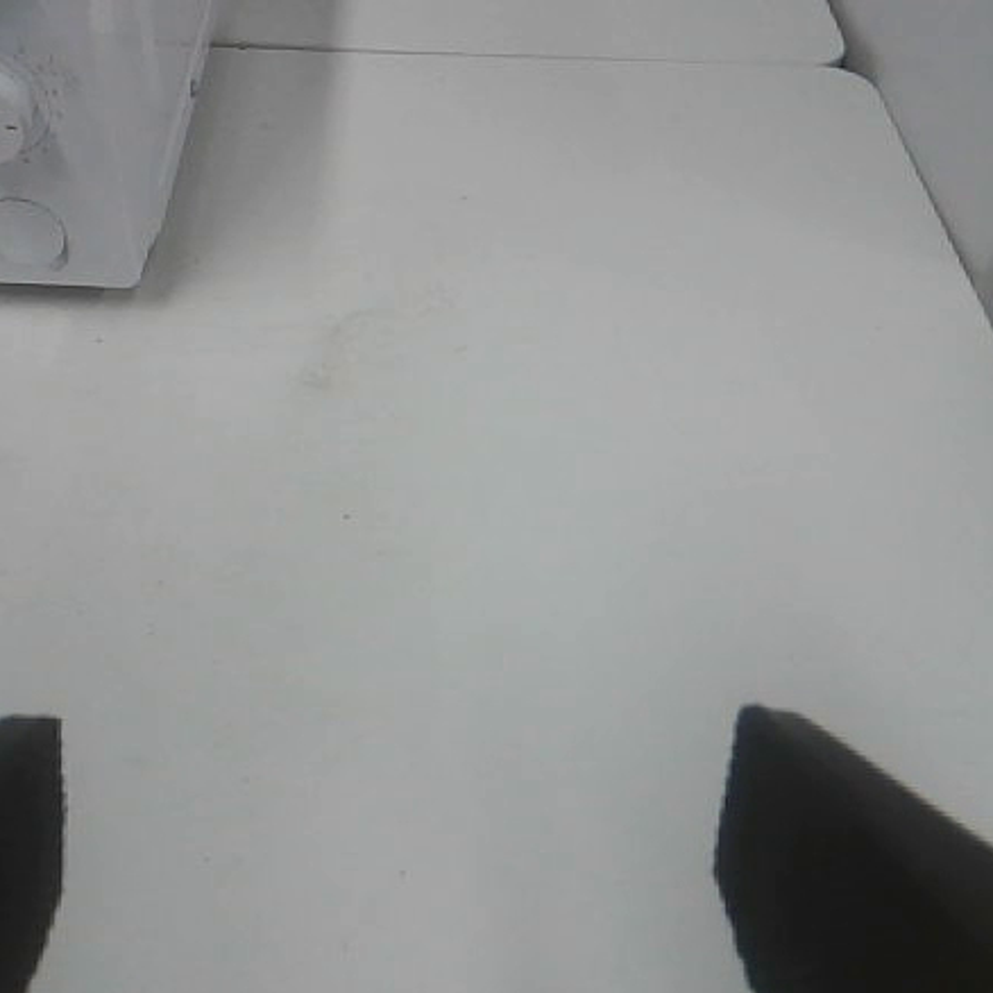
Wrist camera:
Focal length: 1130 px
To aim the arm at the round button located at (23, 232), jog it 5.9 inches to the left and 0.2 inches up.
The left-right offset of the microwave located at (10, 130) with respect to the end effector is 5.5 inches to the left.
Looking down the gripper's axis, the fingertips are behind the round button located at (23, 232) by 15.7 inches.
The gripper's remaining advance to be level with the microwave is 14.0 inches.
